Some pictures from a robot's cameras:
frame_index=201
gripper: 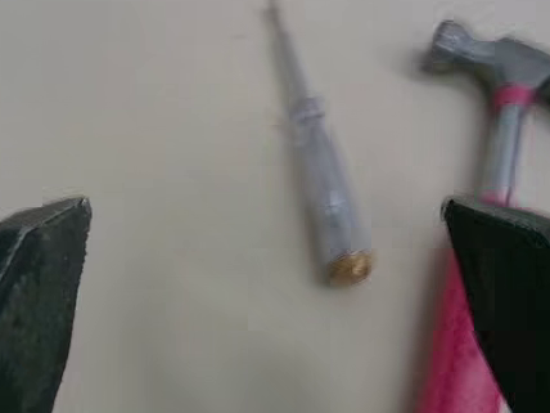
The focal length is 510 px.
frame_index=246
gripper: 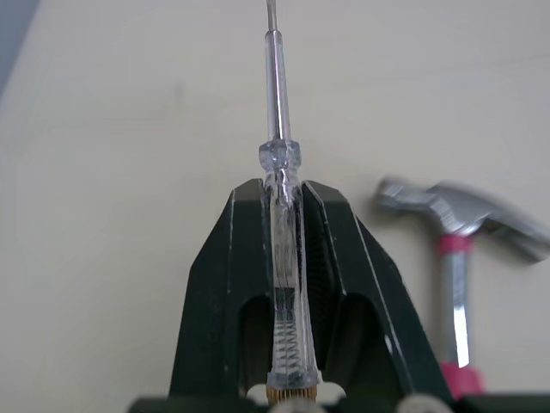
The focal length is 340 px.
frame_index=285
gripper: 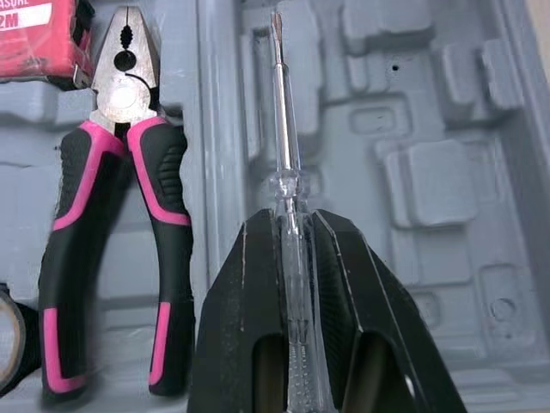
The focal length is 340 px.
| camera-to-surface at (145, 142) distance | 12.6 cm |
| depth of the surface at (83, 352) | 12.2 cm |
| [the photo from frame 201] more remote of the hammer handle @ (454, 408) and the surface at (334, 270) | the surface at (334, 270) |
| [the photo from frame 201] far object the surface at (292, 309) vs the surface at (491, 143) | the surface at (491, 143) |
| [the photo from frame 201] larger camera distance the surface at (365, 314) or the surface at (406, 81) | the surface at (406, 81) |
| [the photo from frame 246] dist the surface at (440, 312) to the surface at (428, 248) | 3.0 cm |
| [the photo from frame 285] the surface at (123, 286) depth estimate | 13.4 cm |
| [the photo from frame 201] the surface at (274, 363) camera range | 13.5 cm |
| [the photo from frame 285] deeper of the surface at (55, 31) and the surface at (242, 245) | the surface at (55, 31) |
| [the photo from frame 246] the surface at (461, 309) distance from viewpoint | 13.4 cm |
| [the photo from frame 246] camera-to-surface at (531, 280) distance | 13.9 cm |
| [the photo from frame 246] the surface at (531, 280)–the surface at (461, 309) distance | 3.5 cm |
